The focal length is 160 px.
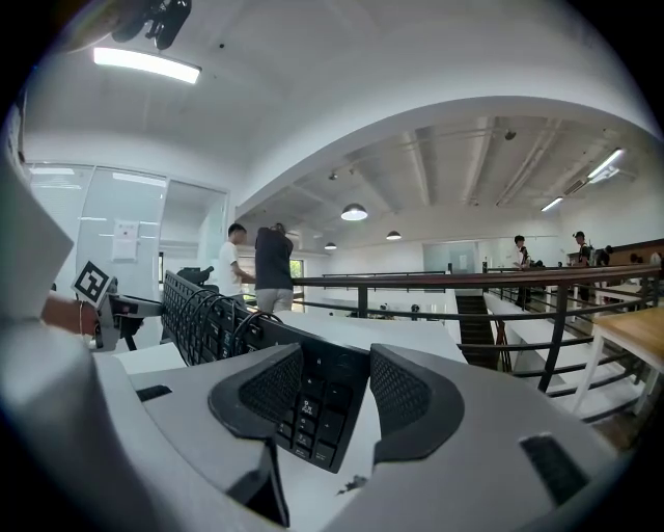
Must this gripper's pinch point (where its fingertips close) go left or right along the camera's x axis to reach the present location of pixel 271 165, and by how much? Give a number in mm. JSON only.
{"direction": "left", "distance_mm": 838}

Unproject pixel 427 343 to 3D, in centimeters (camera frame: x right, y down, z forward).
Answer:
(38.0, 30.7, 54.1)

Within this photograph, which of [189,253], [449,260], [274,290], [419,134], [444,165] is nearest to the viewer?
[274,290]

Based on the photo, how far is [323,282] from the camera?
1334 millimetres

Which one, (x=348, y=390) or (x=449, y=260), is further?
(x=449, y=260)

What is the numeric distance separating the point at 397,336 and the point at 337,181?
3972mm

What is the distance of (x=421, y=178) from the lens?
138.36 inches

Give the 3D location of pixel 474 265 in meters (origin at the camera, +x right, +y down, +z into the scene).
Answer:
(4.644, -0.063, 4.149)

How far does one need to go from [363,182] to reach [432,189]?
7.044 ft

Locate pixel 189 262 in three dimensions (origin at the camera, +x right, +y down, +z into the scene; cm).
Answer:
(-189.6, -6.6, 162.6)

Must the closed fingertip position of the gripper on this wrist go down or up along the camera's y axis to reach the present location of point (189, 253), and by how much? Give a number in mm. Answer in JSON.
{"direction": "up", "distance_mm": 241}

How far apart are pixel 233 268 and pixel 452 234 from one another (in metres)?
5.794

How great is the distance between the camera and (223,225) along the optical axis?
6.395 feet

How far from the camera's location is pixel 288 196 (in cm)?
419.2

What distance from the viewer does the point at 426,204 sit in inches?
182.63

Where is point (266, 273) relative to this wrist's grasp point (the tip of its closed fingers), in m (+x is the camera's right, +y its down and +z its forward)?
(-0.620, 0.007, 1.276)

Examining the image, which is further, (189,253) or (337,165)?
(337,165)

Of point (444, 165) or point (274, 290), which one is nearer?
point (274, 290)

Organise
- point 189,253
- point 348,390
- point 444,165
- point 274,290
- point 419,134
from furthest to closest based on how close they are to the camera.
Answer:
point 444,165 > point 419,134 > point 189,253 > point 274,290 > point 348,390

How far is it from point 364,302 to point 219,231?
7.221ft

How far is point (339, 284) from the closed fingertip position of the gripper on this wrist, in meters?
1.144

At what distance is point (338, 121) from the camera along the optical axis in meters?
1.185

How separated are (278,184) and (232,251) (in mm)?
1068

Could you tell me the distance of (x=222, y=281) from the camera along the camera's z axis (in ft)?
5.667

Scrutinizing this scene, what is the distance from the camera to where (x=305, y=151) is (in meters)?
1.444

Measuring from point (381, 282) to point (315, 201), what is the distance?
412.5cm

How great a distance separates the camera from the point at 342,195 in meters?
4.363
